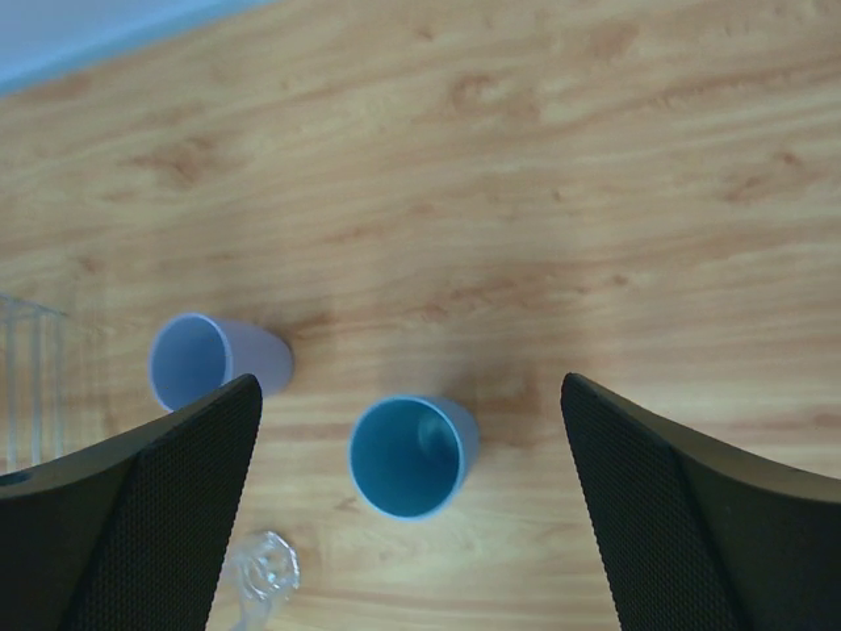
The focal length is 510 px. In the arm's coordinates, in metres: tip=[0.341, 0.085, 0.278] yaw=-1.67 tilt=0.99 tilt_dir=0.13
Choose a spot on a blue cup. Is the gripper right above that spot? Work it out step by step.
Blue cup: at (413, 450)
Going straight down, the gripper lands at: (523, 367)
Error right in the image ≈ -0.085 m
Error up in the image ≈ -0.066 m
Image right, in the arm's axes = (cos(yaw), sin(yaw)) = (cos(-1.67), sin(-1.67)) = (-0.099, -0.995)
Image up, in the arm's axes = (-sin(yaw), cos(yaw)) = (0.995, -0.099)
Move = error right * image right + error up * image up = -0.085 * (-0.099, -0.995) + (-0.066) * (0.995, -0.099) = (-0.057, 0.091) m
Target = tip + move = (0.341, 0.085) + (-0.057, 0.091) = (0.284, 0.176) m
Length of the move = sqrt((-0.057)^2 + 0.091^2) = 0.107 m
Lined up (within 0.02 m)? 0.107 >= 0.02, so no
